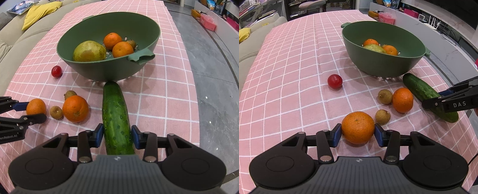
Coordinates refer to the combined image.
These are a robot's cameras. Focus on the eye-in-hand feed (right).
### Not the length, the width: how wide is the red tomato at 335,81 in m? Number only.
0.030

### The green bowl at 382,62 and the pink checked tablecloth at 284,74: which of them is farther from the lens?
pink checked tablecloth

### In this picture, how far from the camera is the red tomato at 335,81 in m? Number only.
0.204

